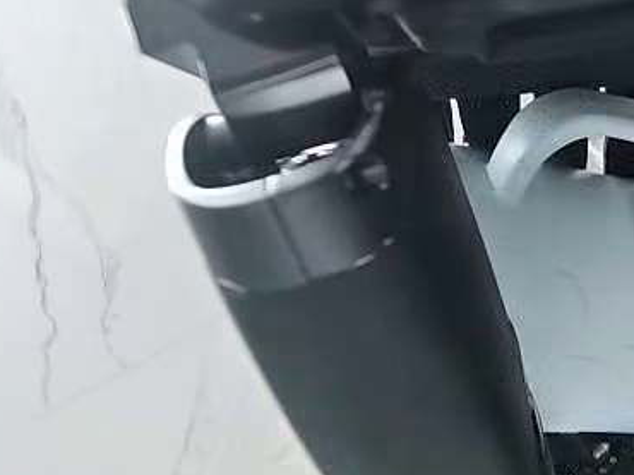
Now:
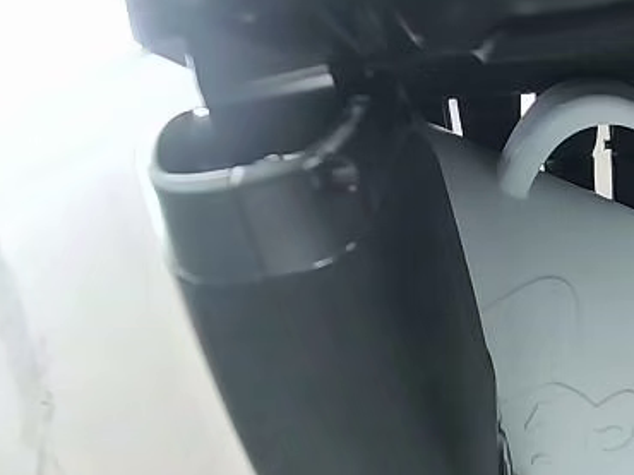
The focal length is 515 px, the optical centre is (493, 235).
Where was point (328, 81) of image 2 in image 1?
moved
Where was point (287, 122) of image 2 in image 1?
moved
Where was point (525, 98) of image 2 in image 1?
moved
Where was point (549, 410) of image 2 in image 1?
moved
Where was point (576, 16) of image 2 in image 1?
on the gripper
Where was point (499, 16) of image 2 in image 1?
on the gripper
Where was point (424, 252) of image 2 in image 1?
on the gripper
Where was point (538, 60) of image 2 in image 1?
on the gripper
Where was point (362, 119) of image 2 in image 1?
on the gripper
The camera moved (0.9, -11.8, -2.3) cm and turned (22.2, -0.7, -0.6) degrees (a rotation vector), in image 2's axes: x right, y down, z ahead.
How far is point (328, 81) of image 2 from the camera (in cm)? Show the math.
In image 1: it moved, so can't triangulate
Depth by eye: about 5.8 cm
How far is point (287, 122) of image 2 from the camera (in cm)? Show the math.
In image 1: it moved, so can't triangulate
Depth by eye: about 5.8 cm
